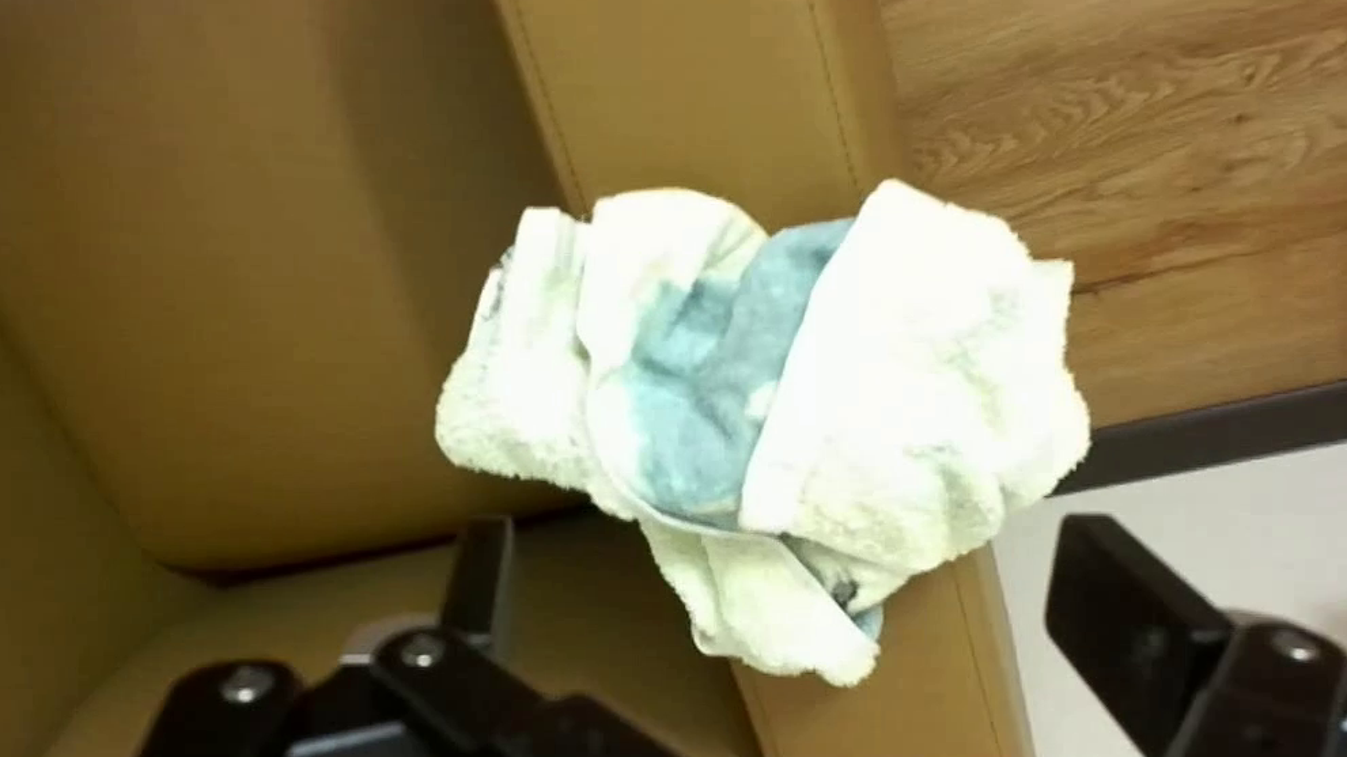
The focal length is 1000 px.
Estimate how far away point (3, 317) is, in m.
0.741
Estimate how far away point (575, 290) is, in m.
0.339
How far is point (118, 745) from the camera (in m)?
0.690
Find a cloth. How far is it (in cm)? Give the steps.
Position in the image: (794, 394)
Opposite edges: (564, 213), (990, 537)
Size in the image = √((990 - 564)² + (537 - 213)²) = 535 px
Real size ≈ 18.0 cm
Depth = focal length · real size / size in the image = 1000 · 18.0 / 535 = 33.6 cm
